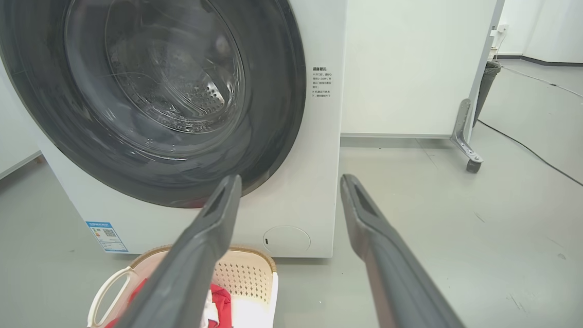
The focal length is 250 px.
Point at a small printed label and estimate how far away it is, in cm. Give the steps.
Pixel: (321, 78)
Edge pixels: (321, 67), (321, 97)
Span in pixels = 97 - 67 = 30 px
Actual span ≈ 4.4 cm
Depth = focal length · actual span / span in pixels = 250 · 4.4 / 30 = 36.7 cm
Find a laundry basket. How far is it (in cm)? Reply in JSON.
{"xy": [245, 268], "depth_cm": 52.1}
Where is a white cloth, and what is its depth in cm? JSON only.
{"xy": [211, 316], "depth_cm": 46.3}
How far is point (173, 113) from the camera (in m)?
0.48
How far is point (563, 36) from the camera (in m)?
2.27
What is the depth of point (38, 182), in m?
1.07
